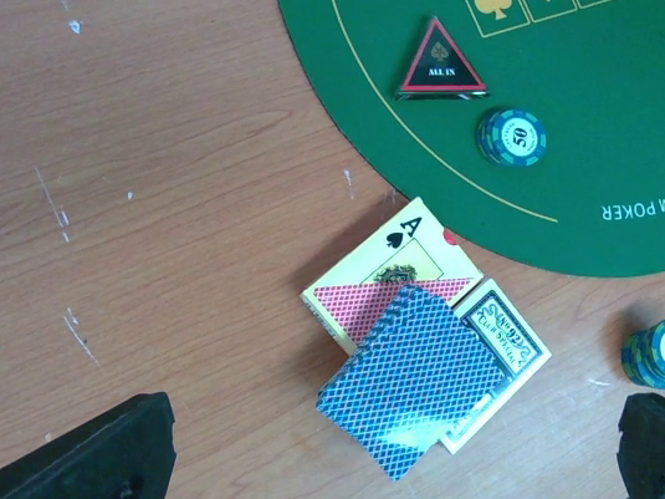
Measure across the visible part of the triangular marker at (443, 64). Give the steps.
True span ~ 4.8 cm
Opposite edges: (443, 96), (444, 28)
Span in the image = sqrt((444 - 443)**2 + (96 - 28)**2) = 68 px
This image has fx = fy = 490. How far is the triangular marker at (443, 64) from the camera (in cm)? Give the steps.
Distance = focal length * true span / span in the image = 490 * 4.8 / 68 = 34.6 cm
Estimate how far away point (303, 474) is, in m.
0.284
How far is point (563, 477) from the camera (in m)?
0.322
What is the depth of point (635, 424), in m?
0.089
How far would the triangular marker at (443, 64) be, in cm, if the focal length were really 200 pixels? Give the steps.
Distance = focal length * true span / span in the image = 200 * 4.8 / 68 = 14.1 cm
